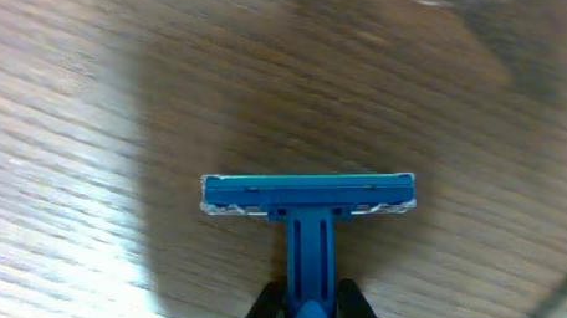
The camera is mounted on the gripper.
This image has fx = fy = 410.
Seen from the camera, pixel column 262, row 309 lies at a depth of 7.7 cm.
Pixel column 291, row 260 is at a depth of 8.4 cm.
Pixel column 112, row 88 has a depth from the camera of 8.4 cm.
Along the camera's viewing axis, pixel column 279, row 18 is 8.0 cm out.
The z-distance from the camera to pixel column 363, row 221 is 9.3 cm.
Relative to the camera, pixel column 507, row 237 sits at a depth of 9.6 cm.
